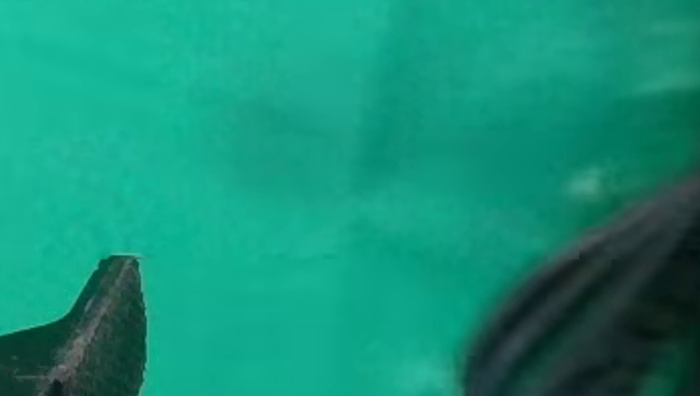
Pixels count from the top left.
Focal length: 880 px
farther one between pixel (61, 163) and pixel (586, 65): pixel (61, 163)
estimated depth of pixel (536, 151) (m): 0.17
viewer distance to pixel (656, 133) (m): 0.16
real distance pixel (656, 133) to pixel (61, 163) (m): 0.15
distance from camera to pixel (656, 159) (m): 0.16
